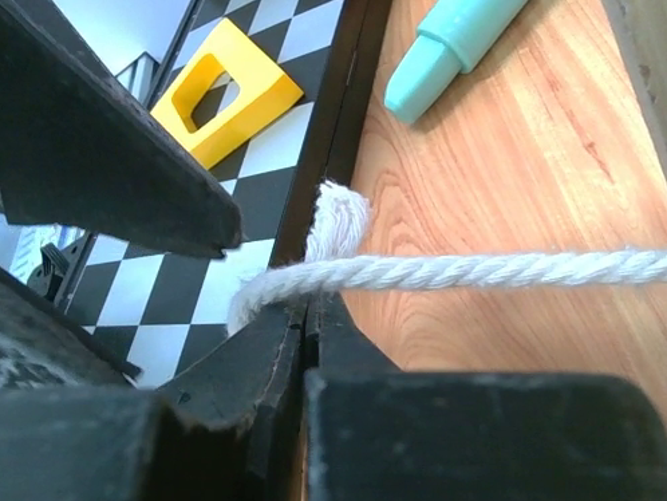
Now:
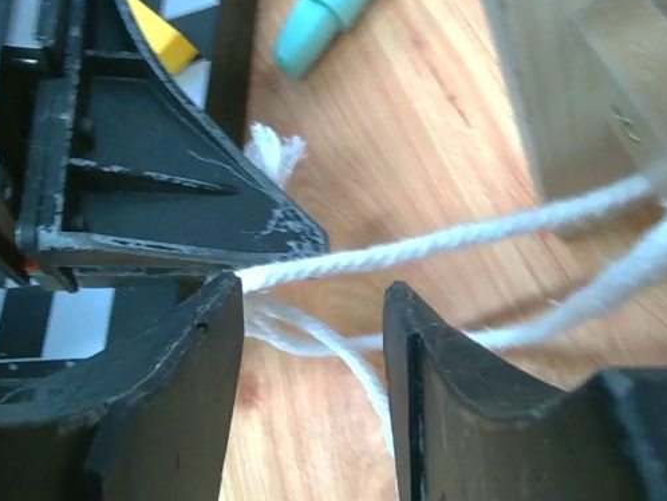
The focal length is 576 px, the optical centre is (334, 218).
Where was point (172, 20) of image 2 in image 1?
[283, 63]
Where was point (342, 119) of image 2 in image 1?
[456, 170]
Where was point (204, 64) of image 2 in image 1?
[307, 107]
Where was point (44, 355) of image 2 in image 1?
hidden
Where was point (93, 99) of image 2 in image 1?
hidden
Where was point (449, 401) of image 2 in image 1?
on the gripper
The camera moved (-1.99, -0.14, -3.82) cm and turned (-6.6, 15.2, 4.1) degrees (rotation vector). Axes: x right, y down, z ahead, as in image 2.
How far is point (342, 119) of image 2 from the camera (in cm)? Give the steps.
Same point in image 1: (456, 170)
Lens distortion: small
Without the rotation = (456, 170) rotated by (6.6, -15.2, -4.1) degrees = (296, 100)
Shift in x = 296 − 342 = -46 px
Pixels from centre = 296 − 334 = -38 px
Depth = (focal length × move right − pixels from centre × move ahead) ÷ shift = (576 × (-1.99) − (-38) × (-3.82)) ÷ (-46) = (-1146.24 − 145.16) ÷ (-46) = -1291.4 ÷ (-46) = 28.1 cm
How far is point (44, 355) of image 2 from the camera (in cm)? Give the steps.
Same point in image 1: hidden, so can't triangulate
Depth ≈ 25.5 cm
